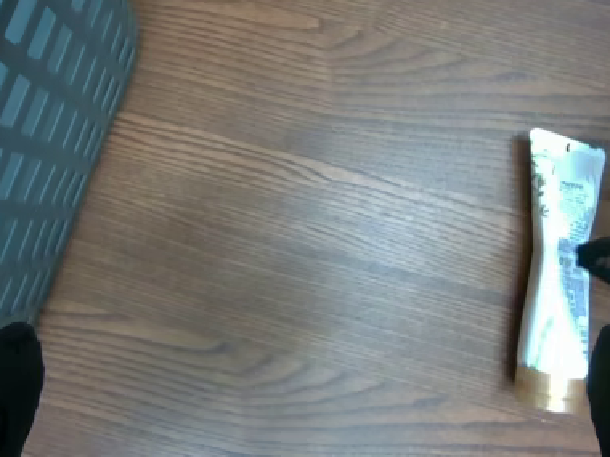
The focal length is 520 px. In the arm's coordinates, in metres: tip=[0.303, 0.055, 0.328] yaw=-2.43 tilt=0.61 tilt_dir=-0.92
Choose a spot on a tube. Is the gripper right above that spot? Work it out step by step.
Tube: at (569, 162)
Where the gripper would land: (288, 274)
Error right in the picture ≈ 0.224 m
Error up in the picture ≈ 0.091 m
Picture right, in the arm's axes = (cos(yaw), sin(yaw)) = (cos(-2.43), sin(-2.43)) = (-0.757, -0.653)
Picture up, in the arm's axes = (-sin(yaw), cos(yaw)) = (0.653, -0.757)
Move = error right × picture right + error up × picture up = 0.224 × (-0.757, -0.653) + 0.091 × (0.653, -0.757) = (-0.110, -0.215) m
New position = tip + move = (0.303, 0.055) + (-0.110, -0.215) = (0.193, -0.160) m
Length of the move = √((-0.110)² + (-0.215)²) = 0.242 m
Lined up (within 0.02 m)? 0.242 ≥ 0.02, so no
